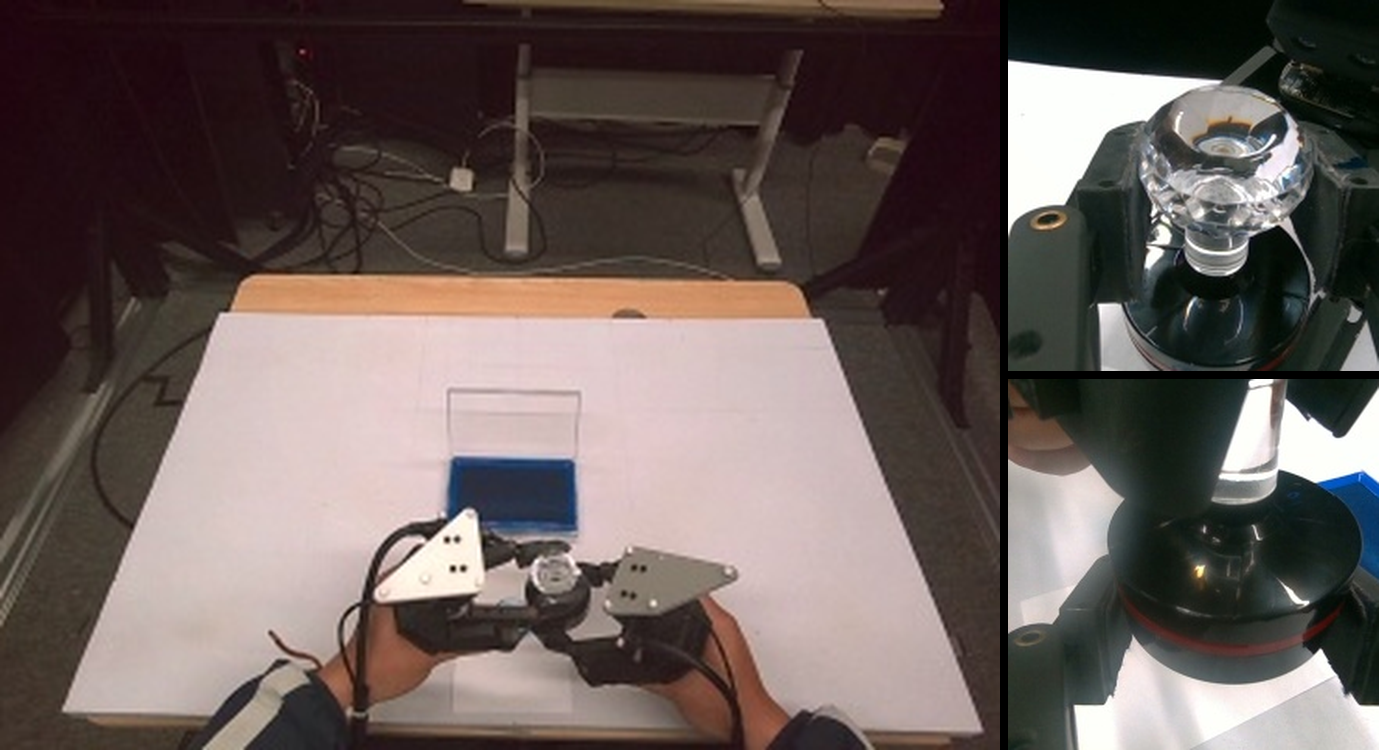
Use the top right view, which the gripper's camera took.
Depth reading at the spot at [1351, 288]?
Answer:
It's roughly 86 mm from the lens.
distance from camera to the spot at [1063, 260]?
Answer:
65 mm from the camera.
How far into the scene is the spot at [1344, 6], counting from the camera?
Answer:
The depth is 123 mm.
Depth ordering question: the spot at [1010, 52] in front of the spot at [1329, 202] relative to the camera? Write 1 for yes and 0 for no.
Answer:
0
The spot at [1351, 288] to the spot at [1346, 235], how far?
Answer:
Approximately 14 mm.
